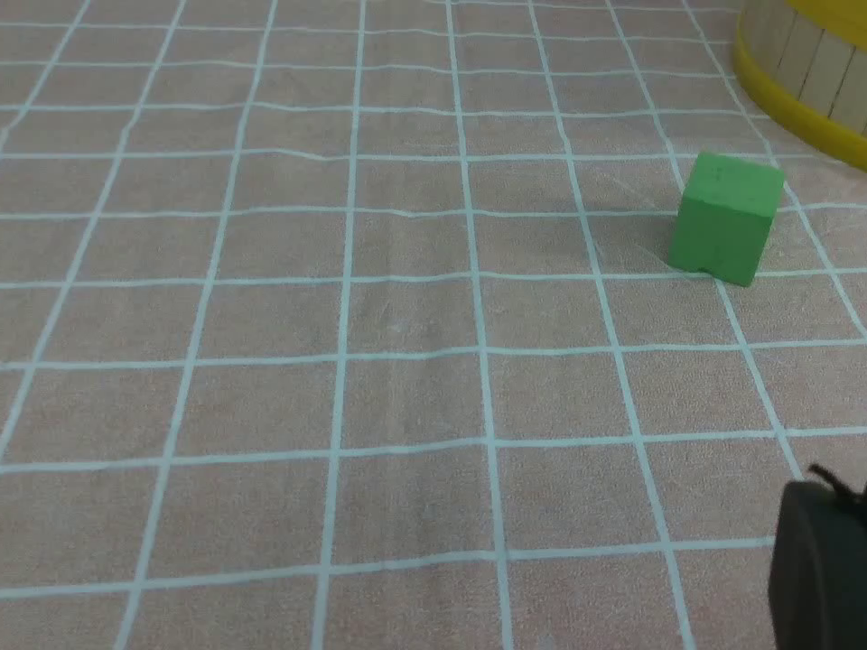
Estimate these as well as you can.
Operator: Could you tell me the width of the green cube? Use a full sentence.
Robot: The real width of the green cube is roughly 31 millimetres.
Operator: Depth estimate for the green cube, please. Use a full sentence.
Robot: From the lens, the green cube is about 277 millimetres away.
